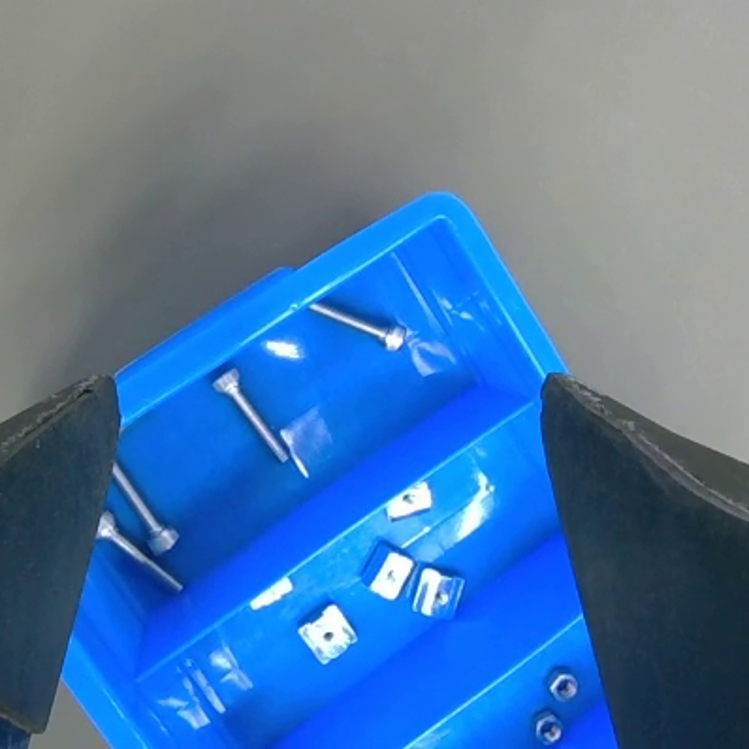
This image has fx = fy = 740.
**Give the distance from the end effector fingertips to the small silver nut at (561,684). Measure in mm. Format: JSON**
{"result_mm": 279}

**The blue tray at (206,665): left or right of the hand? Format: JSON**
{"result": "left"}

